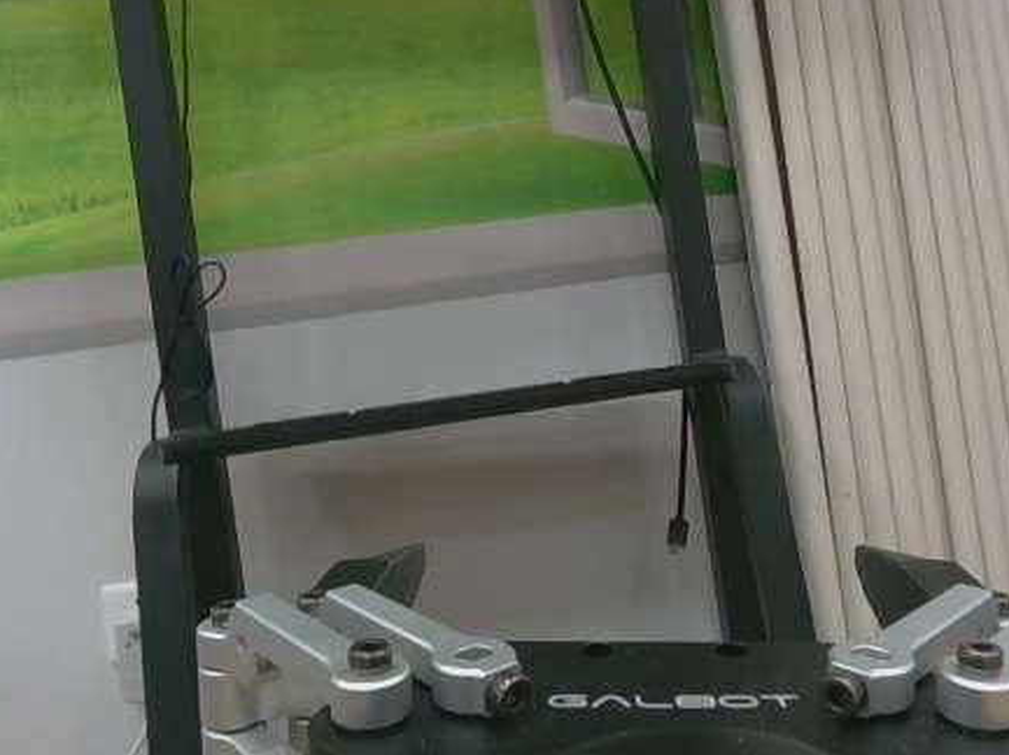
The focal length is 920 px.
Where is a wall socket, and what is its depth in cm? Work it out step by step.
Position in the image: (120, 651)
Endpoints: (118, 584), (127, 700)
Size in the image = sqrt((127 - 118)**2 + (700 - 584)**2) = 116 px
True size ~ 12.4 cm
Distance from the camera = focal length * true size / size in the image = 920 * 12.4 / 116 = 98.3 cm
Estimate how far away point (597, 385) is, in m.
0.77
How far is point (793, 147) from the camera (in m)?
0.98
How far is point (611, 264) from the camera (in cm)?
108.9
